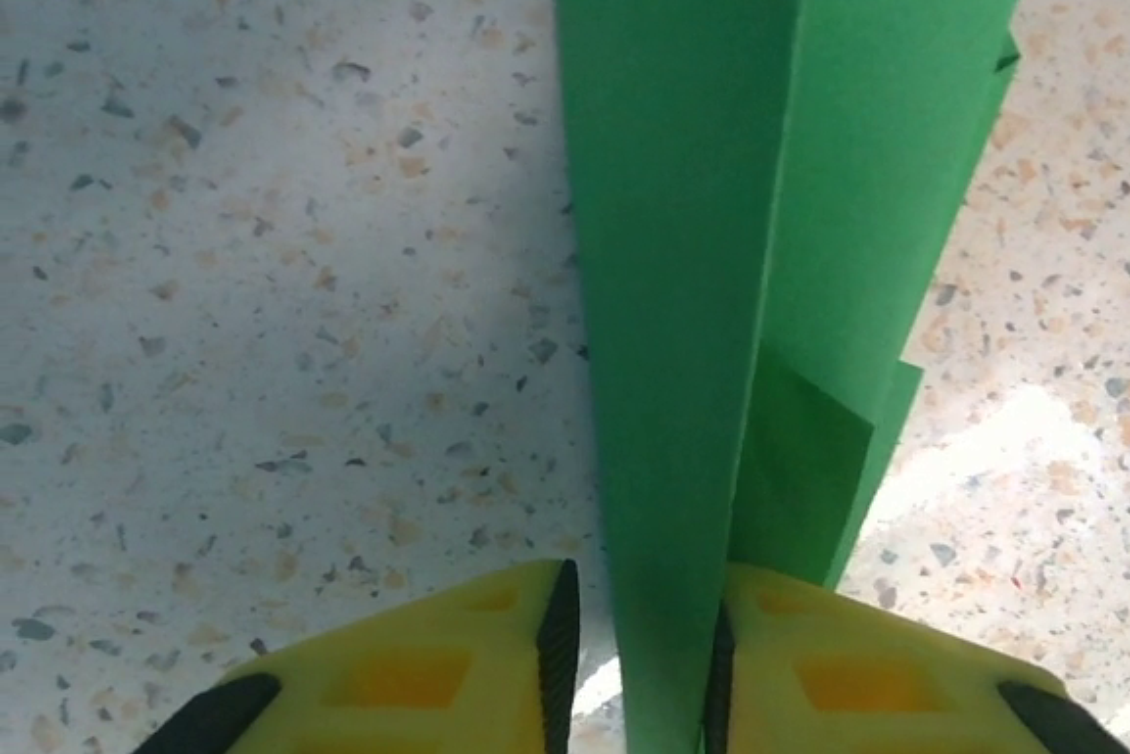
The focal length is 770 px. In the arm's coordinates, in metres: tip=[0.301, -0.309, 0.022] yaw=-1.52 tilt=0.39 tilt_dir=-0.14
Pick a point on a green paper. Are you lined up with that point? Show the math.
Green paper: pixel (780, 24)
Where the gripper would land: (637, 598)
Error right in the picture ≈ 0.013 m
Error up in the picture ≈ 0.064 m
Picture right, in the arm's axes = (cos(yaw), sin(yaw)) = (cos(-1.52), sin(-1.52)) = (0.051, -0.999)
Picture up, in the arm's axes = (-sin(yaw), cos(yaw)) = (0.999, 0.051)
Move = error right · picture right + error up · picture up = 0.013 · (0.051, -0.999) + 0.064 · (0.999, 0.051) = (0.065, -0.010) m
New position = tip + move = (0.301, -0.309) + (0.065, -0.010) = (0.366, -0.319) m
Distance to move = √(0.065² + (-0.010)²) = 0.066 m
Lined up (within 0.02 m)? 0.066 ≥ 0.02, so no
